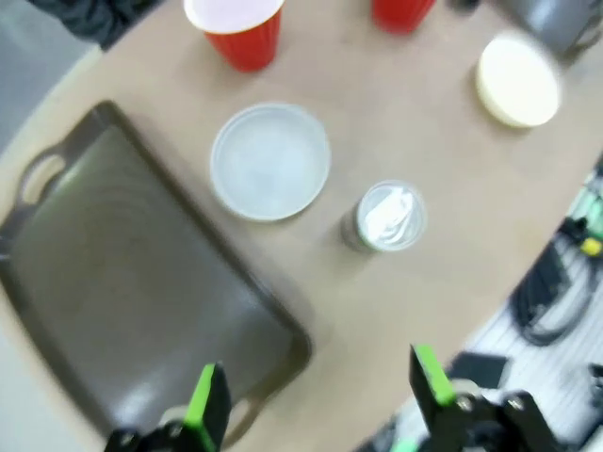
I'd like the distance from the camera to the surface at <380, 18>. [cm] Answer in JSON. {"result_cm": 33.4}
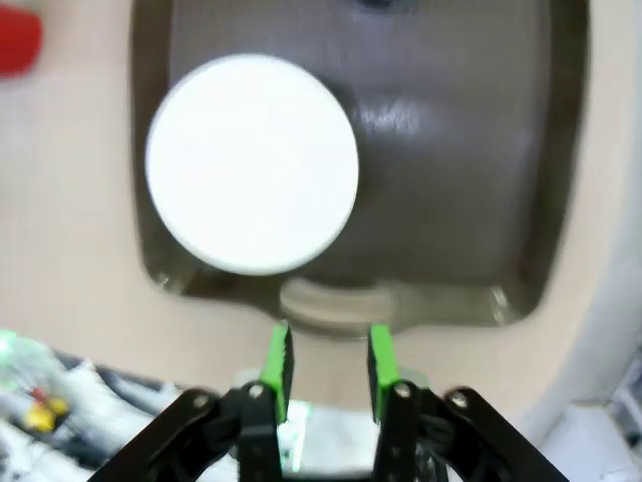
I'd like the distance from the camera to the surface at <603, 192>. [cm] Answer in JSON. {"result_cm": 21.3}
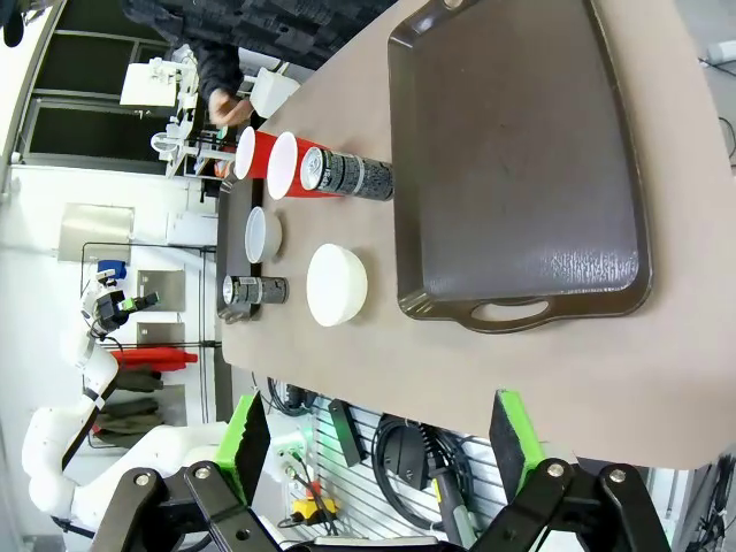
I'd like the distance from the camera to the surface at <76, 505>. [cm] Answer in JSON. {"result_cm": 69.9}
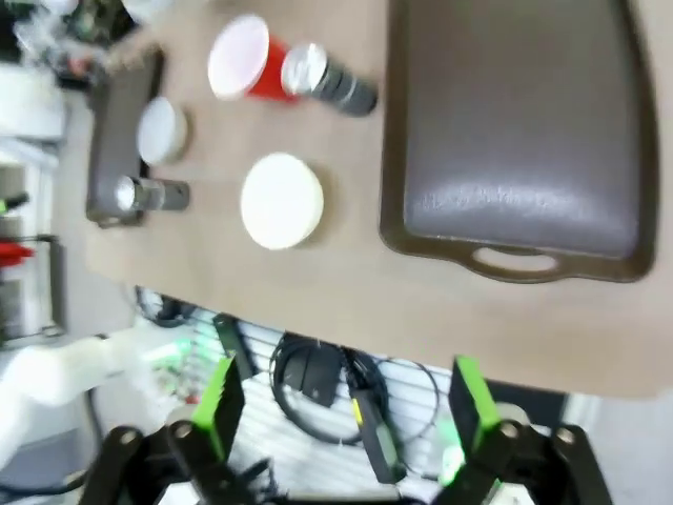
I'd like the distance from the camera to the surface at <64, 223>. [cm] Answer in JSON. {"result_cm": 286.2}
